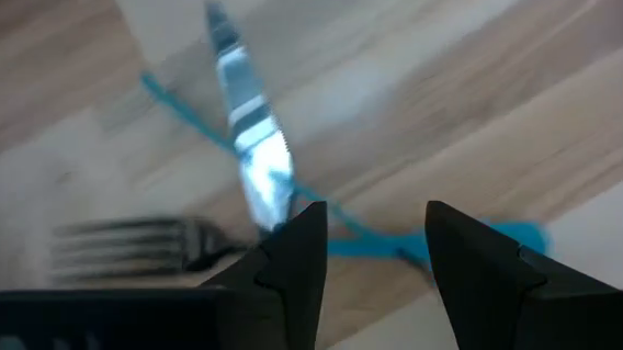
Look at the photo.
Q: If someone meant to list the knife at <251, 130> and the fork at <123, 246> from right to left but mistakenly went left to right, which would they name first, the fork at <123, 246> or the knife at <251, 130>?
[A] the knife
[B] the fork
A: B
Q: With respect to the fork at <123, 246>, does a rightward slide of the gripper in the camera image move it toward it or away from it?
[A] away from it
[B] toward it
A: A
